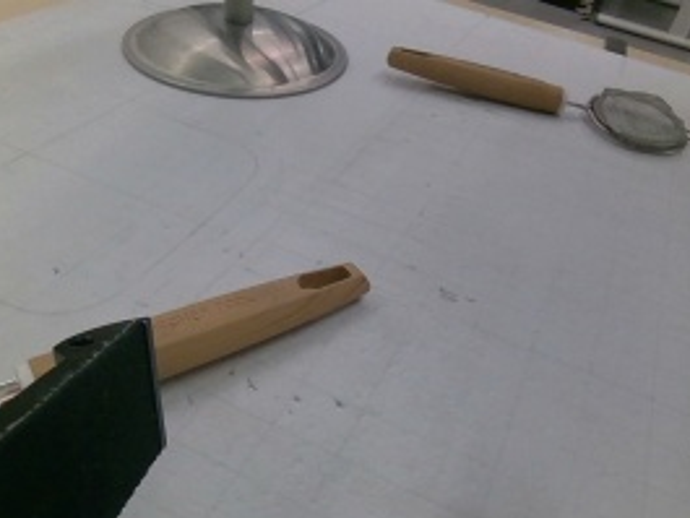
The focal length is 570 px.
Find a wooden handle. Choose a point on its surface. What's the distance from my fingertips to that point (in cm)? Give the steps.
Where the fingertips would meet: at (423, 349), depth ≈ 11.4 cm
Wooden handle: at (490, 84), depth ≈ 37.3 cm
Forward = object depth − fingertip depth = 37.3 − 11.4 = 25.9 cm
Right of the fingertips ≈ 6.7 cm
Down from the fingertips ≈ -15.8 cm
Straight-line distance = √(forward² + right² + down²) = √(25.9² + 6.7² + (-15.8)²) = 31.1 cm
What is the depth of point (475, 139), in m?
0.346
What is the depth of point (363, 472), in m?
0.178
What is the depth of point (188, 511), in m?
0.161
